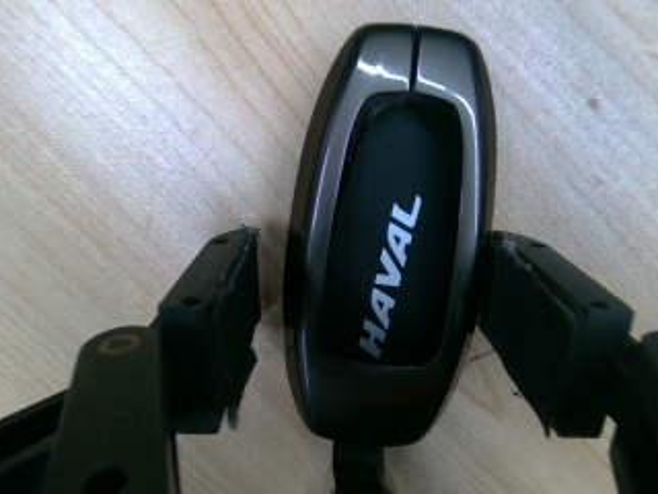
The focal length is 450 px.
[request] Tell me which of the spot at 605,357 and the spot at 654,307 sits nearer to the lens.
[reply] the spot at 605,357
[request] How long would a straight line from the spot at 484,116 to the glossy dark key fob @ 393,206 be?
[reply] approx. 2.5 centimeters
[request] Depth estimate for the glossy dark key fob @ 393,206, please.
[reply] approx. 9.4 centimeters
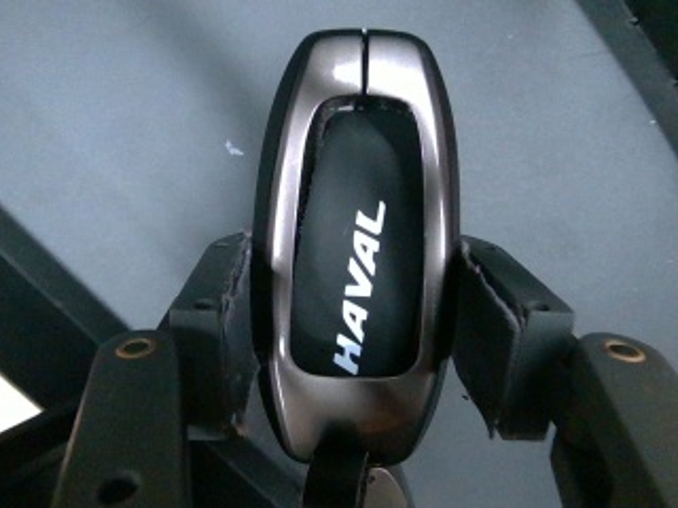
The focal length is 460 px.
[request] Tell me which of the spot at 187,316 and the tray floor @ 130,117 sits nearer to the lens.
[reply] the spot at 187,316
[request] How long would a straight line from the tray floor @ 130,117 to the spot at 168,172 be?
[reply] approx. 1.5 centimeters
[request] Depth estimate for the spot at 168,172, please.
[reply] approx. 10.8 centimeters
